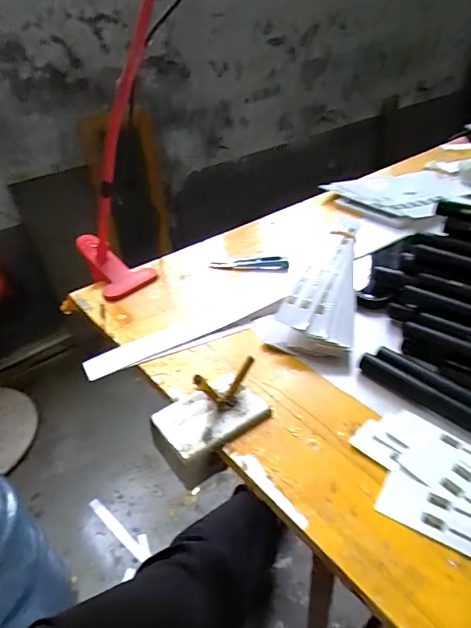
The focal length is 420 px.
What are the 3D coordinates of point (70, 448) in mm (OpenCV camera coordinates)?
(-552, 451, 1422)

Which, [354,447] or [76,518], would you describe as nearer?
[354,447]

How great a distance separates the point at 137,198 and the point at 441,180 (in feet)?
3.463

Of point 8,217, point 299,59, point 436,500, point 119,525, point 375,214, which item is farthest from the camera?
point 299,59

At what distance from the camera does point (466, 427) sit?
317 millimetres

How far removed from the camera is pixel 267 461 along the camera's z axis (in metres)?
0.307

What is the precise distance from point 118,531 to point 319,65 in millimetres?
1809

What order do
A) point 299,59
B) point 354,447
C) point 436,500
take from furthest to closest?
point 299,59 → point 354,447 → point 436,500

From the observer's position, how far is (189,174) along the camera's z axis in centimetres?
175.6

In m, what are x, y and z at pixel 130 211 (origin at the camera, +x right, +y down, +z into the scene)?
(-0.371, -0.360, 1.497)

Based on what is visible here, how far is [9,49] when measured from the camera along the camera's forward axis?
1.236m

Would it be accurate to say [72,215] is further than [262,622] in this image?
Yes

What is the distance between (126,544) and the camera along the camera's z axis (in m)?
0.972

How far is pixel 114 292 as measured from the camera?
19.35 inches

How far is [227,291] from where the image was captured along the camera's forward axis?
0.522 meters

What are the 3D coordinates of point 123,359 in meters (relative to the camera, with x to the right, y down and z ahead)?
(-0.105, 0.043, 0.399)

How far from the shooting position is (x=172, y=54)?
1.414m

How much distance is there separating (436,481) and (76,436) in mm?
1379

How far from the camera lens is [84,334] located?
60.11 inches

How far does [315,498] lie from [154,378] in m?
0.173

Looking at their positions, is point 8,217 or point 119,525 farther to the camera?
point 8,217

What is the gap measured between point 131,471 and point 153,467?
56 millimetres

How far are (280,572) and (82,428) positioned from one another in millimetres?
837
